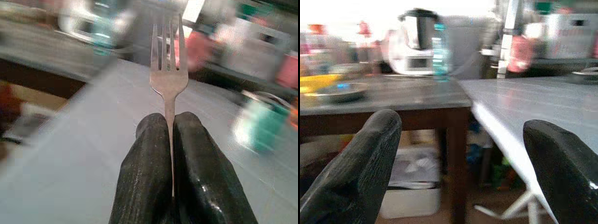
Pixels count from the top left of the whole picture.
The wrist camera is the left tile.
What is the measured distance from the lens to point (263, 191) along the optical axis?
29.8cm

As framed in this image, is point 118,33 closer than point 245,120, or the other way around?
point 245,120

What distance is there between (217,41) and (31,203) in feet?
3.10

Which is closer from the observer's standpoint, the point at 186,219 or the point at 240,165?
the point at 186,219

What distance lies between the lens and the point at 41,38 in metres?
0.77

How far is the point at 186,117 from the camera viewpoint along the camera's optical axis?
8.8 centimetres

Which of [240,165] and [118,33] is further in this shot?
[118,33]

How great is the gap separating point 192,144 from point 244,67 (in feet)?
2.93

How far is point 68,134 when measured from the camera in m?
0.29

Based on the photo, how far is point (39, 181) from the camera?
8.01 inches

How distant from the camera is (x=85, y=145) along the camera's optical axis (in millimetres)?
275

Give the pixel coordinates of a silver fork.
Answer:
[169,81]

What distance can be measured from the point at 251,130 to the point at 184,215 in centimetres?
38.1

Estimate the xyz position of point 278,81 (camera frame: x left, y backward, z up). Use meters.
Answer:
(-0.573, -0.878, 0.137)

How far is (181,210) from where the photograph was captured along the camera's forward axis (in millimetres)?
68

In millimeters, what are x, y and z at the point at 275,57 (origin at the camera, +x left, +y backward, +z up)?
(-529, -822, 227)

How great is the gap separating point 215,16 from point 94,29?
1.978 feet

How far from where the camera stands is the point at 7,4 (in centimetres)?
93.5
